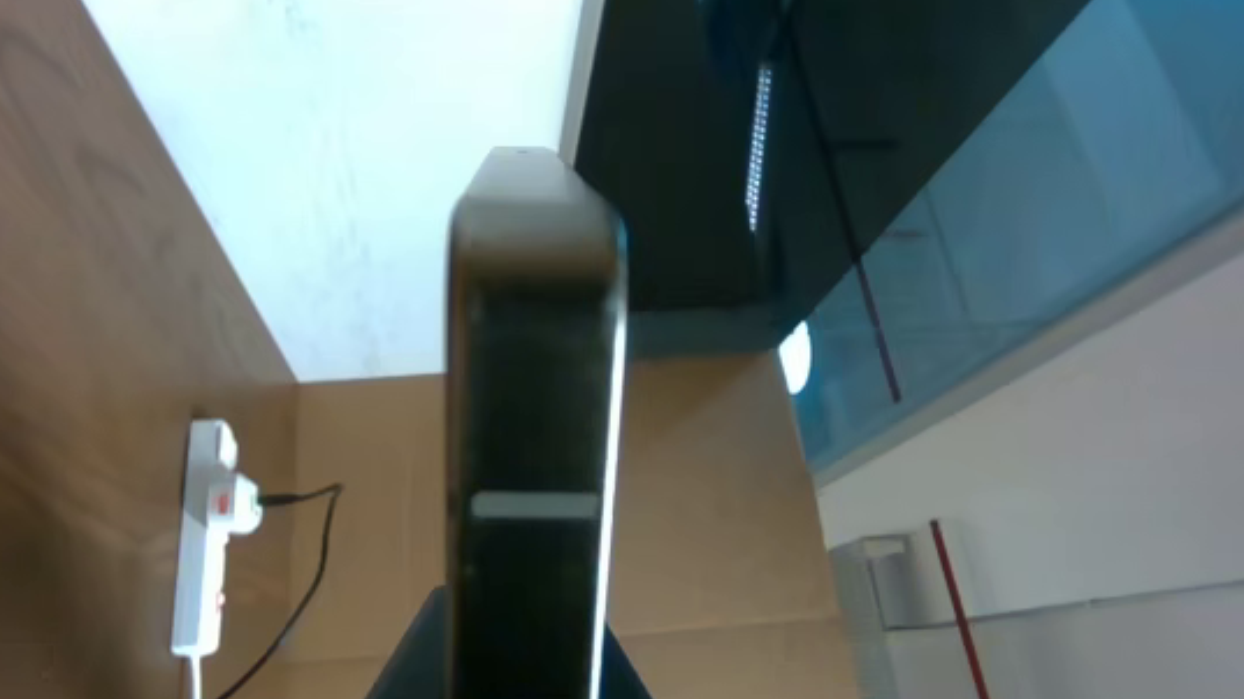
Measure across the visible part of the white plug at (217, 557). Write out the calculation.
Real size ≈ 19.9 cm
Edges: (210, 653), (228, 428)
Size in the image = √((228 − 210)² + (653 − 428)²) = 226 px
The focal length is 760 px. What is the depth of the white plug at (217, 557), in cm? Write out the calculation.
Depth = focal length × real size ÷ size in the image = 760 × 19.9 ÷ 226 = 66.9 cm
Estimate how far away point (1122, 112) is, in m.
1.782
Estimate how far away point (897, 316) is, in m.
2.715
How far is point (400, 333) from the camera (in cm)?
105.2
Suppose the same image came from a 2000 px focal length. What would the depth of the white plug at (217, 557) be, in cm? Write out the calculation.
Depth = focal length × real size ÷ size in the image = 2000 × 19.9 ÷ 226 = 176.1 cm
